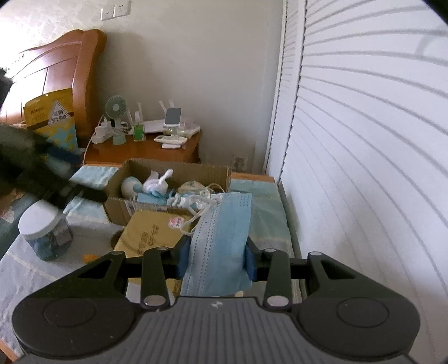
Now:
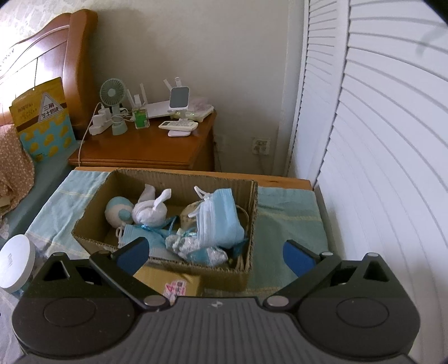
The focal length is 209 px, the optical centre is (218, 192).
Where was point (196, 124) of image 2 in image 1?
[186, 139]
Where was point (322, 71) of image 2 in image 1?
[288, 96]
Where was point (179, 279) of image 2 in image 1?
[178, 216]
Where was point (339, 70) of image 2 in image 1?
[293, 93]
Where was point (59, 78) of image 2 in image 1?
[70, 89]
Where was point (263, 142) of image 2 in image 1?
[241, 159]
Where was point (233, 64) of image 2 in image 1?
[218, 90]
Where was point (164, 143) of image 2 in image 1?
[158, 154]
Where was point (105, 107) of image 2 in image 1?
[108, 120]
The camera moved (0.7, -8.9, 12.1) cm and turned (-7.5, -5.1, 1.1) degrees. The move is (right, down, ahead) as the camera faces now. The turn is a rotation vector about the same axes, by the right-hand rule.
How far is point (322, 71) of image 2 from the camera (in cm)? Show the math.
Match in image 1: (288, 96)
Lens distortion: too large to triangulate
Depth ≈ 43.2 cm
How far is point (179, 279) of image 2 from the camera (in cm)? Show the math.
Match in image 1: (178, 216)
Lens distortion: too large to triangulate
Depth ≈ 18.9 cm
